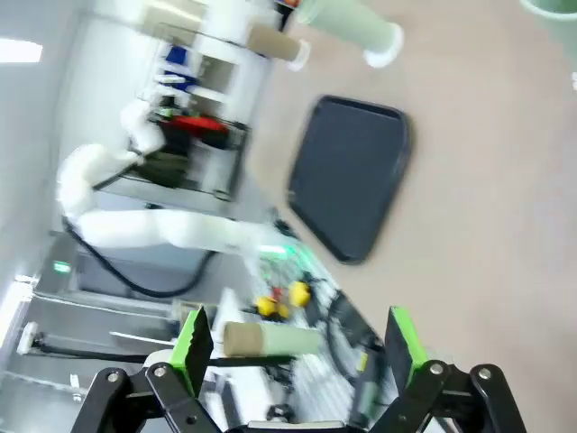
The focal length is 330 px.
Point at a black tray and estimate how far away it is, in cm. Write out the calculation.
Position in the image: (355, 148)
Endpoints: (323, 243), (370, 105)
Apparent span = sqrt((370 - 323)^2 + (243 - 105)^2) = 146 px
Real span: about 26.2 cm
Distance = focal length * real span / apparent span = 330 * 26.2 / 146 = 59.2 cm
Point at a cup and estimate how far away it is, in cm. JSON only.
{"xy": [345, 18], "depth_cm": 43.7}
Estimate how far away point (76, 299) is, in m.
3.631
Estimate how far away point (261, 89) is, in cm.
408.2
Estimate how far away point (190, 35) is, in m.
3.498
